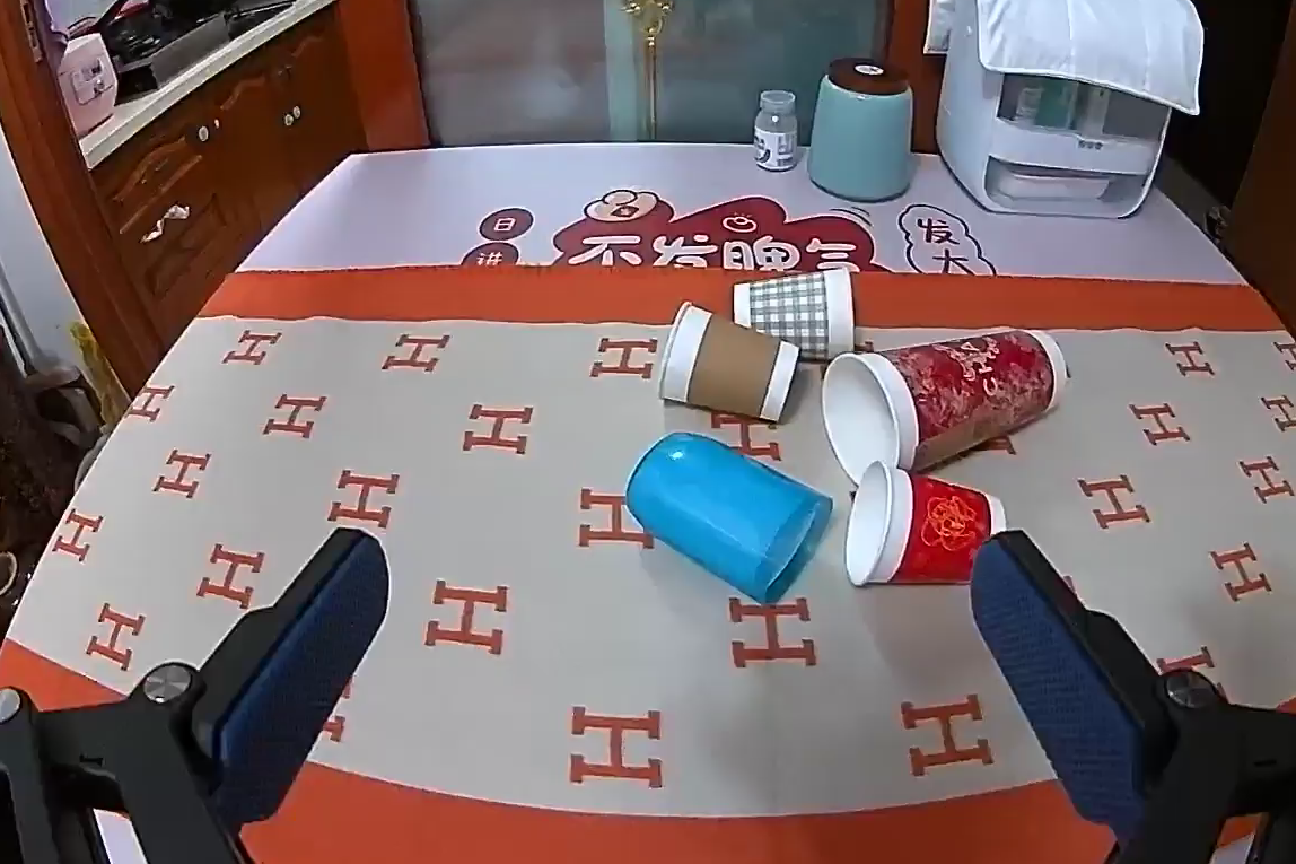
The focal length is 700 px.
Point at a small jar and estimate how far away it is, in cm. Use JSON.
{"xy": [778, 127], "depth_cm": 76.0}
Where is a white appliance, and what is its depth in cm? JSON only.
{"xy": [1073, 55], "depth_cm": 56.4}
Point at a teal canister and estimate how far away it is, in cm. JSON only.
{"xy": [859, 157], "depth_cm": 70.4}
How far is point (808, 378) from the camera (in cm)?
52.1
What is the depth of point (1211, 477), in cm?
42.1
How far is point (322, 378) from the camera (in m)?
0.528
